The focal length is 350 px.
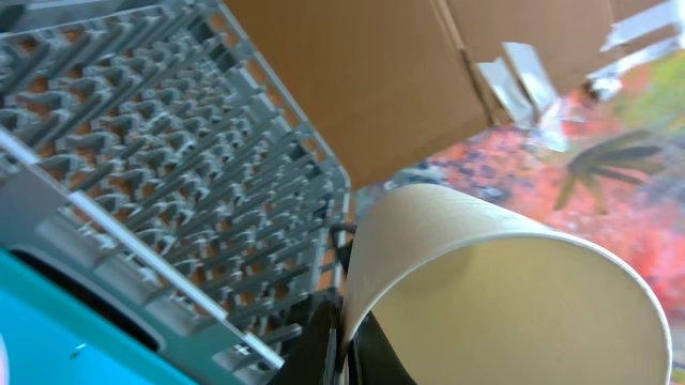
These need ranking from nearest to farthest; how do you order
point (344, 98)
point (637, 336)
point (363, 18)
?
point (637, 336), point (363, 18), point (344, 98)

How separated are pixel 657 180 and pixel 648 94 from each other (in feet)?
0.659

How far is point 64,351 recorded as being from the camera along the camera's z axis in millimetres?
283

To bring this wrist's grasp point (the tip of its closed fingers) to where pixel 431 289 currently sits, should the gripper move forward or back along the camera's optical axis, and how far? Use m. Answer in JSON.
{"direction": "forward", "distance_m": 0.051}

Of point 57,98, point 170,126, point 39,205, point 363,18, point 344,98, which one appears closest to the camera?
point 39,205

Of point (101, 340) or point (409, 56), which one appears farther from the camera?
point (409, 56)

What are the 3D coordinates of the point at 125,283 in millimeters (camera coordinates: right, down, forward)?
(-186, 77, 295)

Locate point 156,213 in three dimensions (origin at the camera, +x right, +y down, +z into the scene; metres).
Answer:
(-0.215, 0.023, 0.398)

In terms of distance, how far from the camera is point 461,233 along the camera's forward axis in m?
0.078

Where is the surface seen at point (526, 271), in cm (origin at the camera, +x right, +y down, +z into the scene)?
(6.4, 2.7, 12.1)

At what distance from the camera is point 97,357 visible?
301 millimetres

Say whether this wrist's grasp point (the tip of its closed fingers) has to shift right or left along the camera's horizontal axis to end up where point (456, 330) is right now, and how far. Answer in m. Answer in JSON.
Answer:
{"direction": "right", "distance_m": 0.045}

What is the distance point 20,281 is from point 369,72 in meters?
0.750

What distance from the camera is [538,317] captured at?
116mm

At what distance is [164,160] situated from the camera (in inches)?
17.26

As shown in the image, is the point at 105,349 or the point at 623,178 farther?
the point at 623,178

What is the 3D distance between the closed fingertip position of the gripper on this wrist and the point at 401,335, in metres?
0.053

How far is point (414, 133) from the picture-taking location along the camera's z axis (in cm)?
92.4

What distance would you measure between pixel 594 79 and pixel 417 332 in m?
0.950

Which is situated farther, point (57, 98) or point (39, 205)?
point (57, 98)

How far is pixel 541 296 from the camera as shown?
0.382 feet

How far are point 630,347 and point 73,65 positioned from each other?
50.2 centimetres

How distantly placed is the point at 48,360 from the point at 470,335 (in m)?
0.325

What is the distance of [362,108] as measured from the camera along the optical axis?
89.1 centimetres

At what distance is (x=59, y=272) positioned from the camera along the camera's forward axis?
28.2 centimetres

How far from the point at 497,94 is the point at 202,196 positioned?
0.732m

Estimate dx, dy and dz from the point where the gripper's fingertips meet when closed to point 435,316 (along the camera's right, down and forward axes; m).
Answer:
(0.038, 0.016, 0.046)
